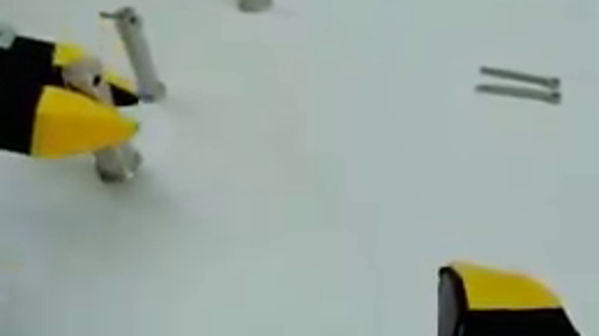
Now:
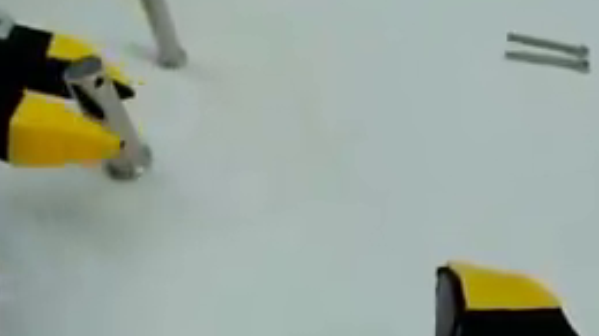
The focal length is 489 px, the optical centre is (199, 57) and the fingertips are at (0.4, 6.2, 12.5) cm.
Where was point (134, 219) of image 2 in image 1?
[125, 234]
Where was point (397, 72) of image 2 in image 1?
[372, 103]
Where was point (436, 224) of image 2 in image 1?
[420, 236]
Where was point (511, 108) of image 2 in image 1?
[486, 135]
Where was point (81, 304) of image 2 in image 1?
[75, 314]
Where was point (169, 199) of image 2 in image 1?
[158, 216]
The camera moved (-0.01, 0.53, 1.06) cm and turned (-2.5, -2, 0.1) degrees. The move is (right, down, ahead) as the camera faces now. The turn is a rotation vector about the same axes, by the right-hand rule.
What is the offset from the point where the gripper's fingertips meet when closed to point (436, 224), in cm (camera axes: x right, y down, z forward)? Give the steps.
Same point in image 1: (420, 236)
Lens distortion: too large to triangulate
Depth by eye ≈ 17.3 cm
Right of the camera ≈ 9.6 cm
Down from the camera ≈ 6.8 cm
Offset = (right, down, depth) - fingertips = (9.6, 6.8, 17.3) - (0.4, 6.2, 12.5) = (9.2, 0.6, 4.8) cm
Would closing now pinch that exact spot? no
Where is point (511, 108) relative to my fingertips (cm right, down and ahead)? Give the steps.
Same point in image 1: (486, 135)
Lens distortion: too large to triangulate
Depth by eye ≈ 20.7 cm
Right of the camera ≈ 15.5 cm
Down from the camera ≈ 2.6 cm
Offset = (right, down, depth) - fingertips = (15.5, 2.6, 20.7) - (0.4, 6.2, 12.5) = (15.1, -3.6, 8.2) cm
Would closing now pinch that exact spot? no
